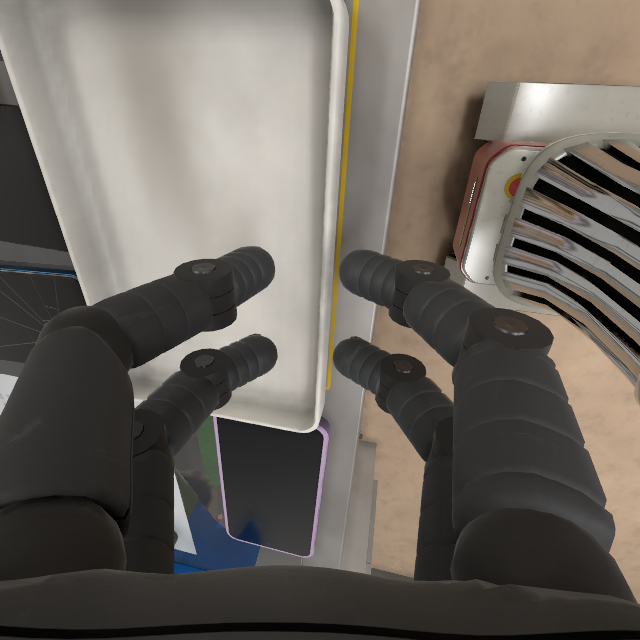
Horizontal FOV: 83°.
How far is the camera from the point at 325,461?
0.783ft

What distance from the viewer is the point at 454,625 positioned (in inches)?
1.21

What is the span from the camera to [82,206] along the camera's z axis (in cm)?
17.8

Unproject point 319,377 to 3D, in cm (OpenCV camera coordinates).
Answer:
(0.0, 3.0, 18.5)

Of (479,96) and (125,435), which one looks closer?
(125,435)

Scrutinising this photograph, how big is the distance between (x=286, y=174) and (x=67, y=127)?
10.3cm

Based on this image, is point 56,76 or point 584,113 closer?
point 56,76

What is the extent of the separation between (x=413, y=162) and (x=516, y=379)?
0.961 metres

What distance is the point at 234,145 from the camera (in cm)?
15.4

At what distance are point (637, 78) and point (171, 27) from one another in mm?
1016

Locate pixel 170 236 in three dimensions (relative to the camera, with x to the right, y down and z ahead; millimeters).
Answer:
(-76, -42, 183)

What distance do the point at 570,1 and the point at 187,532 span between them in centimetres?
109.9

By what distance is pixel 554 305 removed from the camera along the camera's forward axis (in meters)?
0.665

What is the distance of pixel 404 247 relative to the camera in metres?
1.025

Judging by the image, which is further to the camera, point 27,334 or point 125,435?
point 27,334

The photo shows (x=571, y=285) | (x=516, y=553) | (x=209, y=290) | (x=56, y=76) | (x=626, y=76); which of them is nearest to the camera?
(x=516, y=553)

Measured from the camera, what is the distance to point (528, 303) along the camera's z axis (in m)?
0.770

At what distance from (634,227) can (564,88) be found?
0.371 m

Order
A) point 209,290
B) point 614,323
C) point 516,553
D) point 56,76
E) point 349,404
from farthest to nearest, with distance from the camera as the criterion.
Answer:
point 614,323 > point 349,404 > point 56,76 > point 209,290 > point 516,553

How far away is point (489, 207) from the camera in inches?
27.92

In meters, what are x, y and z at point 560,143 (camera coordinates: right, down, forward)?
(0.411, -0.302, 0.618)

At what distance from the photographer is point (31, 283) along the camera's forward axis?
21.3cm

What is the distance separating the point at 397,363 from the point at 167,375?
16.8 centimetres
